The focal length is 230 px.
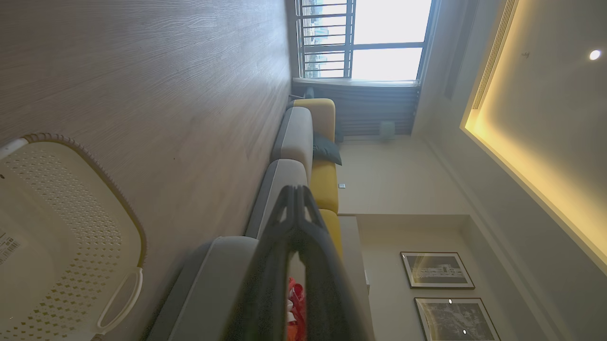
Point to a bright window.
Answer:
[380,37]

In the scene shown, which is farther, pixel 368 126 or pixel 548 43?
pixel 368 126

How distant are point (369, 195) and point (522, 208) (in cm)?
159.1

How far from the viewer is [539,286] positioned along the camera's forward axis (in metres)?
2.042

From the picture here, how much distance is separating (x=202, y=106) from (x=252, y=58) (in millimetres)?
882

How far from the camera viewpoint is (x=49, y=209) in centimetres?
37.7

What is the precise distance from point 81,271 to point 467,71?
4.312 m

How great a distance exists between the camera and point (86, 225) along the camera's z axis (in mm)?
414

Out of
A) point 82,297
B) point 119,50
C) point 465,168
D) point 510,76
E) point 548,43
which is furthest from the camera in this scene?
point 465,168

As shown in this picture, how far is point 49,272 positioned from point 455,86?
14.875 ft

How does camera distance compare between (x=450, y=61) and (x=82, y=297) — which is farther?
(x=450, y=61)

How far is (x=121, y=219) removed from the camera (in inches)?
16.30

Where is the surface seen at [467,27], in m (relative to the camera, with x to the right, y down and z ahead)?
(2.421, -1.983, 3.266)

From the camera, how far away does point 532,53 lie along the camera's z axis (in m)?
2.394

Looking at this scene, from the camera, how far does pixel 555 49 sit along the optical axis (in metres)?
2.127

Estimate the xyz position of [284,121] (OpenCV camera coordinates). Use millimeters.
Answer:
(-186, -466, 2622)

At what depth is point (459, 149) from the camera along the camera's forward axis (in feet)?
11.331

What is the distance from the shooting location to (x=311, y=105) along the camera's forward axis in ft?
10.161
